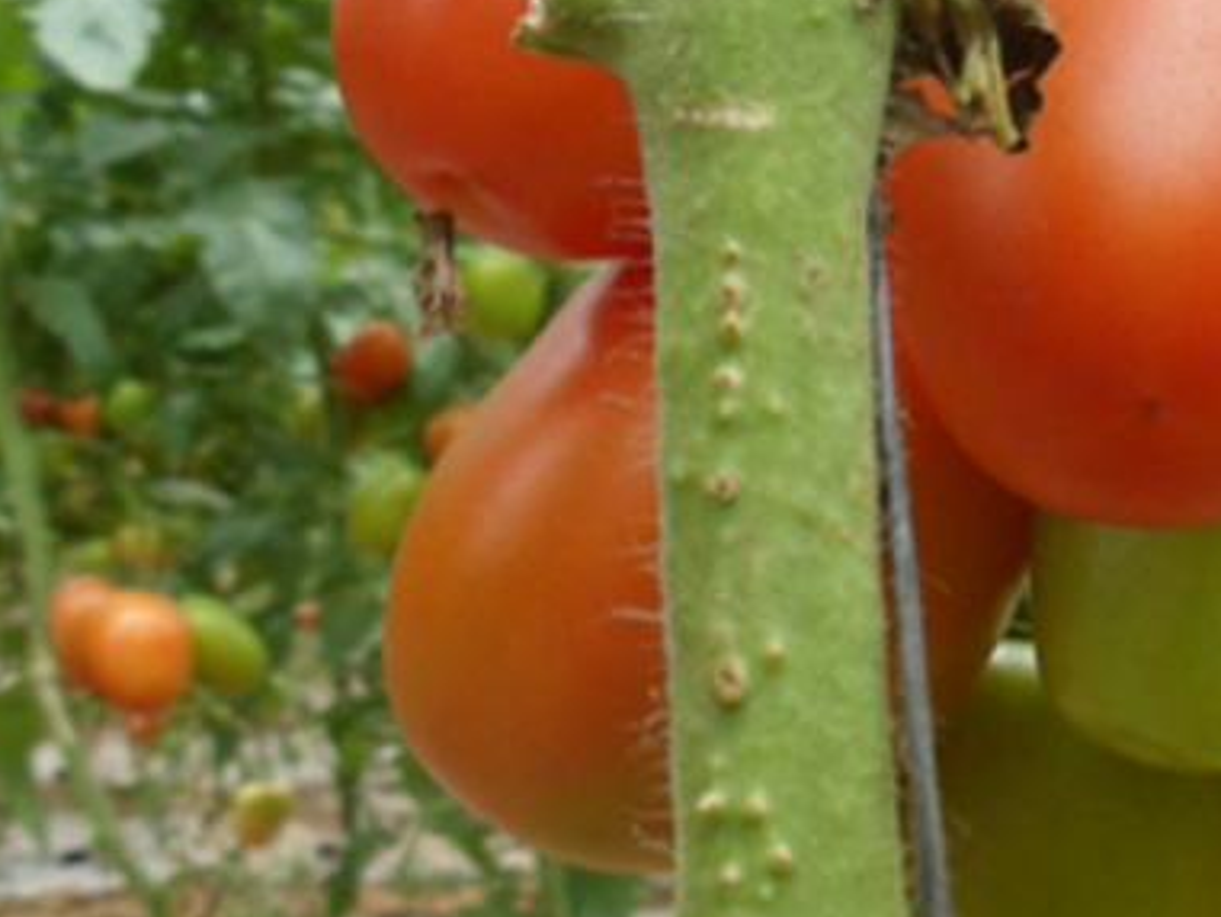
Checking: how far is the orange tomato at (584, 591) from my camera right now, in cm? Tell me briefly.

The depth of the orange tomato at (584, 591) is 31.5 centimetres.

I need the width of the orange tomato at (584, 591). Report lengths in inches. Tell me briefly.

The width across the orange tomato at (584, 591) works out to 2.3 inches.

